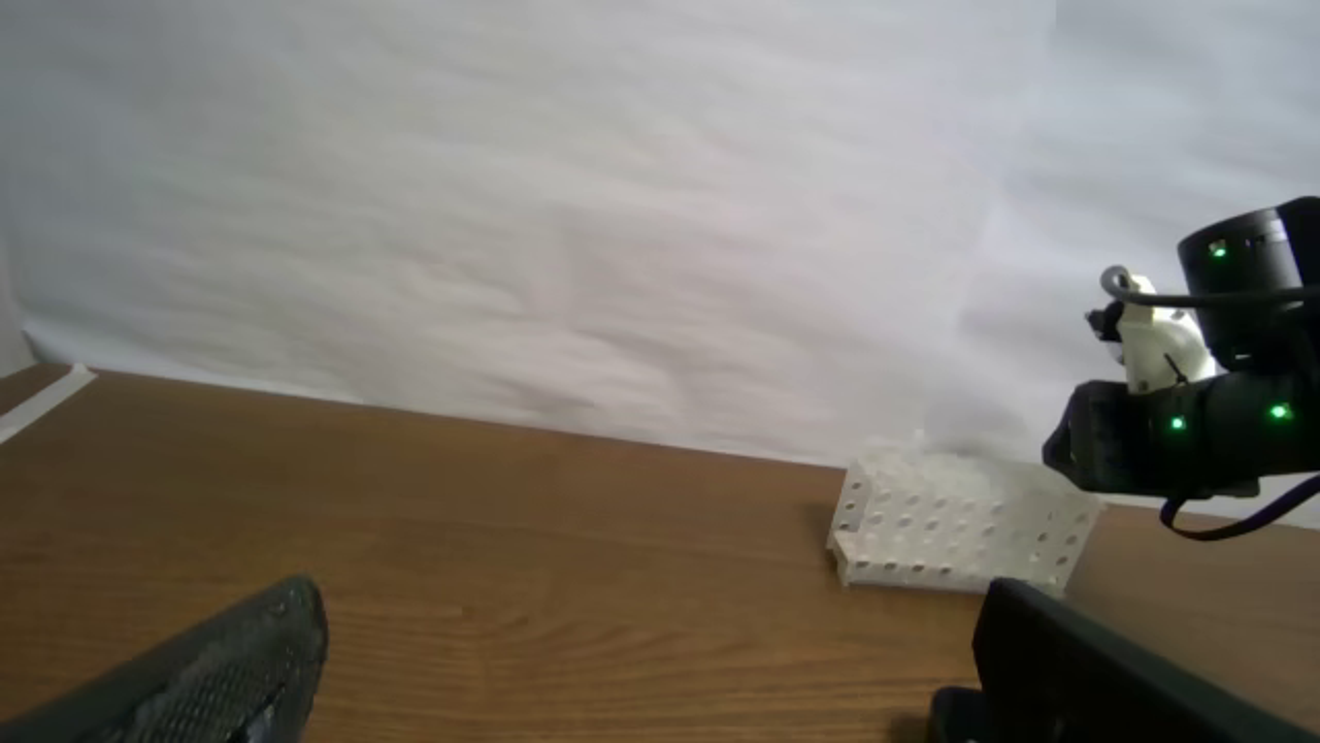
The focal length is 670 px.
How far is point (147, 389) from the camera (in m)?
0.63
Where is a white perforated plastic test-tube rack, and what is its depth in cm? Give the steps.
Location: (951, 523)
Opposite edges: (835, 514), (1091, 528)
Apparent size = √((1091 - 835)² + (528 - 514)²) = 256 px
True size ≈ 18.9 cm
Depth = focal length × true size / apparent size = 670 × 18.9 / 256 = 49.5 cm
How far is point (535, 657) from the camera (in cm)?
39.9
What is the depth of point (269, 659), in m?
0.08
